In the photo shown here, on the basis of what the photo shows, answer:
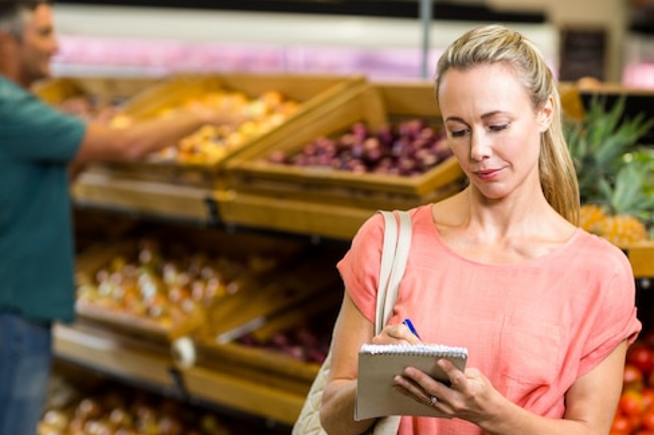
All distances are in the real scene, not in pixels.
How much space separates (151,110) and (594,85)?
2068 millimetres

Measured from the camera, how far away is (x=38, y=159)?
14.8ft

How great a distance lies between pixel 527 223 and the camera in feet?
7.75

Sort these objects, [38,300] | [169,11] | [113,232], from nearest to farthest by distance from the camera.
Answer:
1. [38,300]
2. [113,232]
3. [169,11]

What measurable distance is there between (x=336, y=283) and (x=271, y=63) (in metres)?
3.97

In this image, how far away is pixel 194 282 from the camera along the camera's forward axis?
5.29 meters

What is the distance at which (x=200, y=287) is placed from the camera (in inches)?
204

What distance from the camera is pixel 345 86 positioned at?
4.89 meters

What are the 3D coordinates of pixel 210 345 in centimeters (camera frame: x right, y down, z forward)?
(-40, 44, 457)

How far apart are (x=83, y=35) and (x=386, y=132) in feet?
12.5

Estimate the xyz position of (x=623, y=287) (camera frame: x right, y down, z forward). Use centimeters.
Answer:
(51, 12, 231)

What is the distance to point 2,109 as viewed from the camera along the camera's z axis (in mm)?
4477

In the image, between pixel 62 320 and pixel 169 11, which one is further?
pixel 169 11

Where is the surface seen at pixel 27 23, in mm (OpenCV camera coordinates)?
(-1031, -668, 4620)

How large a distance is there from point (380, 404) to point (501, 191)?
1.40 ft

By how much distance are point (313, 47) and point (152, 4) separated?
120cm

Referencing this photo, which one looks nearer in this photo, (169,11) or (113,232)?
(113,232)

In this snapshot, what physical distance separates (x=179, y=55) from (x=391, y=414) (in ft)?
21.1

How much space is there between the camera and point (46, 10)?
15.4ft

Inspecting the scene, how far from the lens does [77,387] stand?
20.0ft

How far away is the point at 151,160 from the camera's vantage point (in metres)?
5.01

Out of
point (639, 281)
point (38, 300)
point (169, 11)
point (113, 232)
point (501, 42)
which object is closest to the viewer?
point (501, 42)

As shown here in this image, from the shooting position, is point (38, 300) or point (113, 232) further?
point (113, 232)
